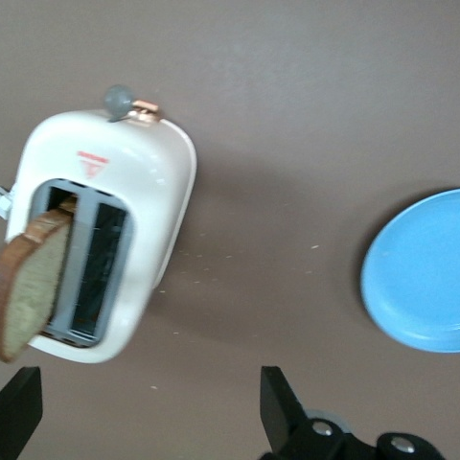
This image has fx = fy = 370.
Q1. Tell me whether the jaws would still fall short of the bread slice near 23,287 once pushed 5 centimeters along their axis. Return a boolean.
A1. true

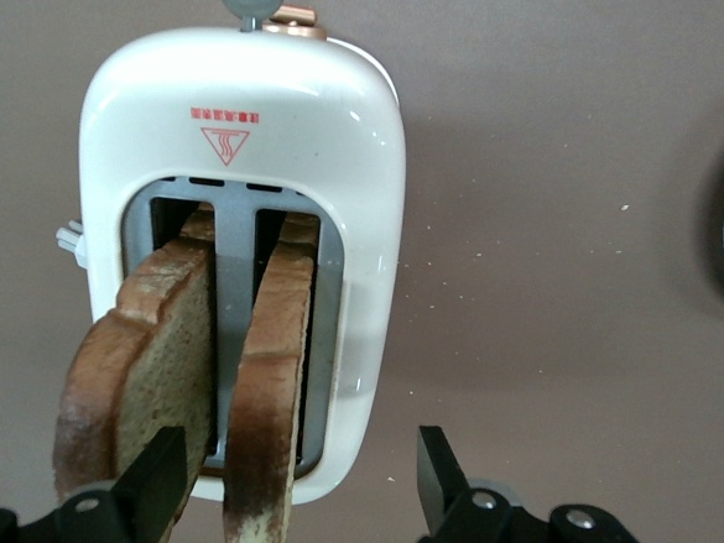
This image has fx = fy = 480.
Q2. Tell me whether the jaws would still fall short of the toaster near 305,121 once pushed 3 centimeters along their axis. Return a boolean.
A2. false

